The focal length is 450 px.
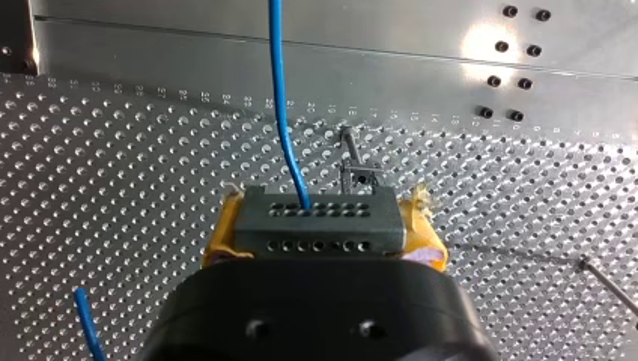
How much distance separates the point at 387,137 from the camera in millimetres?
445

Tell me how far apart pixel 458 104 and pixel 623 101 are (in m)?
0.16

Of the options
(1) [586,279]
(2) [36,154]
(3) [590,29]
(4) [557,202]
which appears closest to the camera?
(3) [590,29]

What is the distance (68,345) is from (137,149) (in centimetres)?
26.7

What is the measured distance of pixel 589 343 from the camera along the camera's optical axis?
0.55m

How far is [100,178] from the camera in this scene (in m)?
0.46

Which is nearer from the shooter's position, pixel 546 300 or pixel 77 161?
pixel 77 161

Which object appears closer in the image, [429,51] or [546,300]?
[429,51]

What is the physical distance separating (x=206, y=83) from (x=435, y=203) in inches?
10.22

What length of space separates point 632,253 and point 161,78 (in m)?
0.53

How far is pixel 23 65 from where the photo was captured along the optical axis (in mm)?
405

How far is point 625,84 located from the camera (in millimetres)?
429

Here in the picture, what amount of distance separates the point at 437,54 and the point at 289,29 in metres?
0.14

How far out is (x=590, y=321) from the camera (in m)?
0.53

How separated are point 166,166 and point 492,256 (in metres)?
0.36

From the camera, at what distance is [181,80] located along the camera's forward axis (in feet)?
1.38

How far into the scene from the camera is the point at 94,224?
474 mm

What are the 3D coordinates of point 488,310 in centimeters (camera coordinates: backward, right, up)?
(-52.4, 19.8, -14.5)

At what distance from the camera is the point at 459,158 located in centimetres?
45.4

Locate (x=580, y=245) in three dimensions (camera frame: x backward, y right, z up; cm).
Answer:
(-49.4, 28.7, -6.6)

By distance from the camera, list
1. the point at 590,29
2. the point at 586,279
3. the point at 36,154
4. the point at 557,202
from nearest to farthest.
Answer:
1. the point at 590,29
2. the point at 36,154
3. the point at 557,202
4. the point at 586,279

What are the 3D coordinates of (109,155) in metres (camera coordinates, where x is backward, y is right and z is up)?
(-0.446, -0.205, 0.030)

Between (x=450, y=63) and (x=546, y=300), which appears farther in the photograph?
(x=546, y=300)
